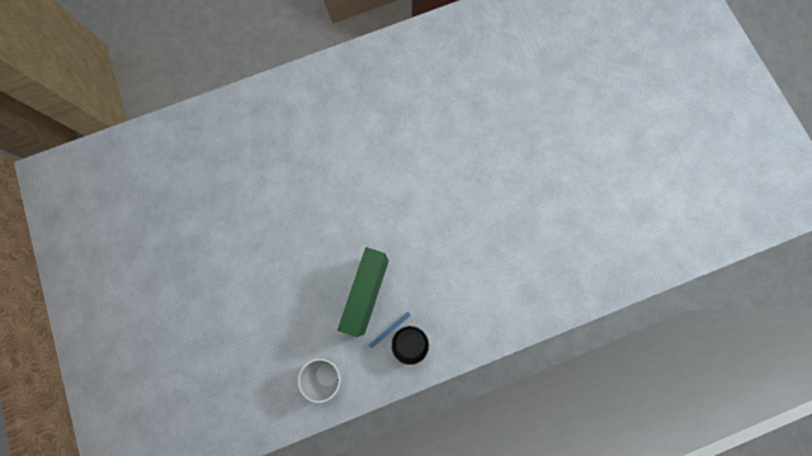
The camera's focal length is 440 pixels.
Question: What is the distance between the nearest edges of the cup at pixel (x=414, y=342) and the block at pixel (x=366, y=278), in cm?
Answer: About 6.8 centimeters

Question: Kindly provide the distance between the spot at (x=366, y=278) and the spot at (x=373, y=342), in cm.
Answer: About 19.2 centimeters

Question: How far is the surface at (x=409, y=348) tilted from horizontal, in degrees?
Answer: About 1 degree

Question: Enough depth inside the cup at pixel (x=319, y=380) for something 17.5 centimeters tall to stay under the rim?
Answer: No

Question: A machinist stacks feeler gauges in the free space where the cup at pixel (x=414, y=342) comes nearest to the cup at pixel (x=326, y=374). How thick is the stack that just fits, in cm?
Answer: About 12.2 centimeters

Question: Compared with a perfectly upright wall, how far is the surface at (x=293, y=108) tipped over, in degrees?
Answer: About 90 degrees

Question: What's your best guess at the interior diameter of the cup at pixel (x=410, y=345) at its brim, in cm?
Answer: About 8.2 centimeters

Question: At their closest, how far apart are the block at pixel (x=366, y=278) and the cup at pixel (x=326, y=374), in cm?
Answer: About 6.9 centimeters

